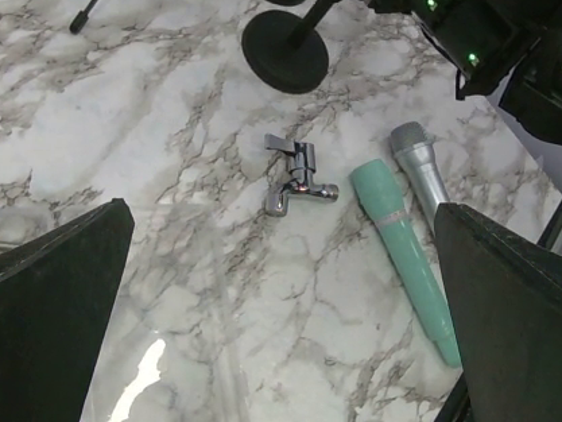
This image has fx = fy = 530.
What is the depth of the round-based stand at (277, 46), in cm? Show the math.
Actual size ≈ 10.5 cm
Opposite edges: (249, 23), (319, 81)
Size in pixels = √((319 - 249)² + (81 - 23)²) = 91 px
Depth = focal length · actual size / size in pixels = 530 · 10.5 / 91 = 61.2 cm
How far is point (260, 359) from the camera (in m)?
0.466
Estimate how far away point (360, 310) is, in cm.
53.9
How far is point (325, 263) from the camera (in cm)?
54.1
